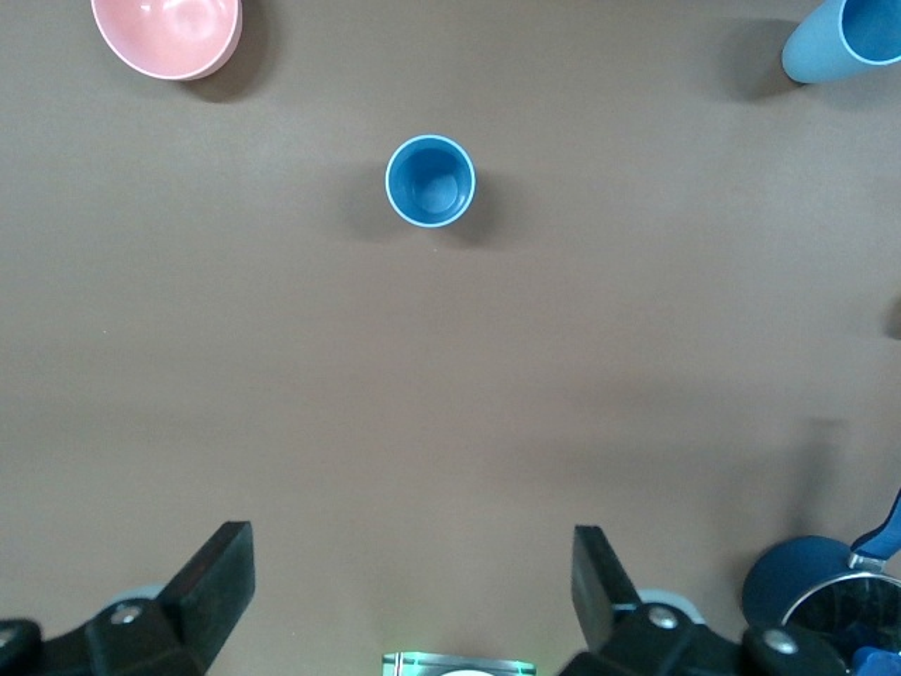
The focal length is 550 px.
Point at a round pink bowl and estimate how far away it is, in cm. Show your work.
Location: (166, 38)
Endpoints: (106, 40), (238, 40)
Size in pixels = 238 - 106 = 132 px
Physical size: about 12.2 cm
Distance from the camera = focal length * physical size / size in pixels = 550 * 12.2 / 132 = 50.8 cm
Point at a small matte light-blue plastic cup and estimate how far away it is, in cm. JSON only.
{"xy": [430, 176], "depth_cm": 57.3}
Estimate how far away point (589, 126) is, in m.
0.564
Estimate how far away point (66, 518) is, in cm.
66.6
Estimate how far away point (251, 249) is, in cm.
59.5
